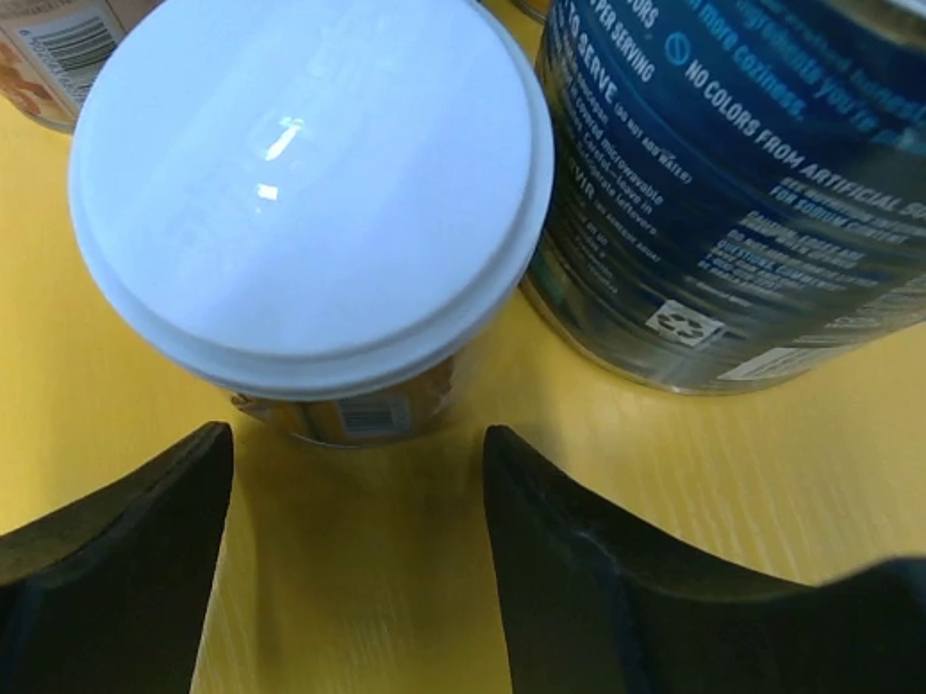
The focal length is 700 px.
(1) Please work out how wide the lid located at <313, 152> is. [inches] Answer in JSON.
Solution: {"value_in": 2.5}
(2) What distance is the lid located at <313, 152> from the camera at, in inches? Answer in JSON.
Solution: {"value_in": 3.5}
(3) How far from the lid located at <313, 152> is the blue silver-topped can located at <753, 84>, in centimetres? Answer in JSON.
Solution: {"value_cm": 5.1}
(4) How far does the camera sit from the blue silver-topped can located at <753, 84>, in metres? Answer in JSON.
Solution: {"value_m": 0.067}
